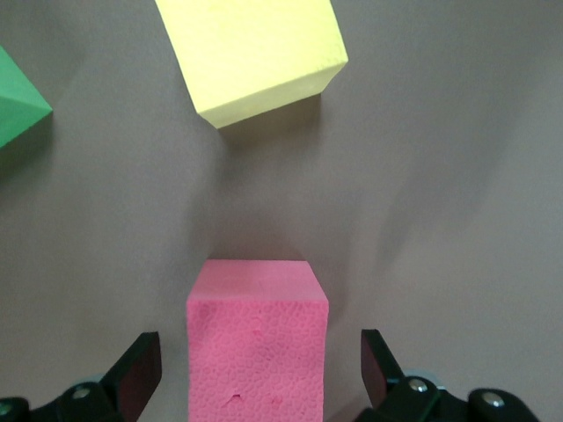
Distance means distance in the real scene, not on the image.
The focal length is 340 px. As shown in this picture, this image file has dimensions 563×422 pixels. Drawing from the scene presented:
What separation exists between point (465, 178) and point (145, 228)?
18.6cm

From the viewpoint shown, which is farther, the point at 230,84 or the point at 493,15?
the point at 493,15

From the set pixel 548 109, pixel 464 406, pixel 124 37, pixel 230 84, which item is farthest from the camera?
pixel 548 109

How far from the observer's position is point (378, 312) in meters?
0.207

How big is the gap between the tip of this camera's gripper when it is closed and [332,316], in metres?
0.058

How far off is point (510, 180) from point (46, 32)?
267mm

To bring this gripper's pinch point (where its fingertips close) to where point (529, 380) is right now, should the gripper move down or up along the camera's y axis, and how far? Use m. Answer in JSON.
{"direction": "down", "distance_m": 0.051}

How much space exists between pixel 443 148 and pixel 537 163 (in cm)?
5.9

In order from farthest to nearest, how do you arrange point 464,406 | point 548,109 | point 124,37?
point 548,109
point 124,37
point 464,406

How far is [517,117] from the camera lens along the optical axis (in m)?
0.194

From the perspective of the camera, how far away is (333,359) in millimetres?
209

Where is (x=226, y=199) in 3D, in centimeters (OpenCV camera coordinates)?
(-3.2, -0.7, 19.0)

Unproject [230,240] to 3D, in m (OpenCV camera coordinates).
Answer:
(-0.030, 0.016, 0.194)

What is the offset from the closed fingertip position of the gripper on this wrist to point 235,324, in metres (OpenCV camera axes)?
(-0.008, -0.015, -0.029)

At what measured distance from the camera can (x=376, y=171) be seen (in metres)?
0.193

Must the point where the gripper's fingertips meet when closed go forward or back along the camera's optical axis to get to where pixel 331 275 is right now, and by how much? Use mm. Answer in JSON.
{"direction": "forward", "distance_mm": 37}

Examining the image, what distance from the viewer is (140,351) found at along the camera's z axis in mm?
129

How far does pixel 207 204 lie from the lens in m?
0.190

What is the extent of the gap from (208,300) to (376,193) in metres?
0.113

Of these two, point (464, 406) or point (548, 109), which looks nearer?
point (464, 406)

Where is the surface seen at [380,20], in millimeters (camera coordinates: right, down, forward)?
(52, -103, 181)

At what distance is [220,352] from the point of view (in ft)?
0.447

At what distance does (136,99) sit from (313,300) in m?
0.137

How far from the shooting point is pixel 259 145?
0.612ft

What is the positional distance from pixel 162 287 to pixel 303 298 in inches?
3.80

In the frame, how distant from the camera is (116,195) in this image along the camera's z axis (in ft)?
0.610

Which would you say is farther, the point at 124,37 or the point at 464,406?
the point at 124,37
